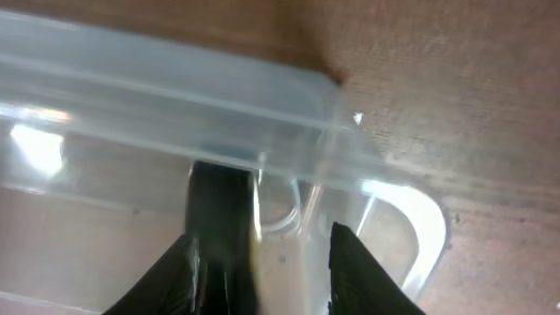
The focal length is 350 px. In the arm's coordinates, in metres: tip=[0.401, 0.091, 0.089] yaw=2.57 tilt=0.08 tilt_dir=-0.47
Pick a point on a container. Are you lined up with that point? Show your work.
Container: pixel (45, 143)
Going straight down, the gripper lands at: (266, 109)
Gap right in the image ~ -0.132 m
Gap up in the image ~ -0.026 m
Image right, in the arm's axes = (cos(yaw), sin(yaw)) = (cos(2.57), sin(2.57)) = (-0.841, 0.541)
Image up, in the arm's axes = (-sin(yaw), cos(yaw)) = (-0.541, -0.841)
Move = gap right * image right + gap up * image up = -0.132 * (-0.841, 0.541) + (-0.026) * (-0.541, -0.841) = (0.125, -0.050) m
Target = tip + move = (0.401, 0.091) + (0.125, -0.050) = (0.526, 0.041) m
Length of the move = sqrt(0.125**2 + (-0.050)**2) = 0.135 m
Lined up (within 0.02 m)? 0.135 >= 0.02, so no
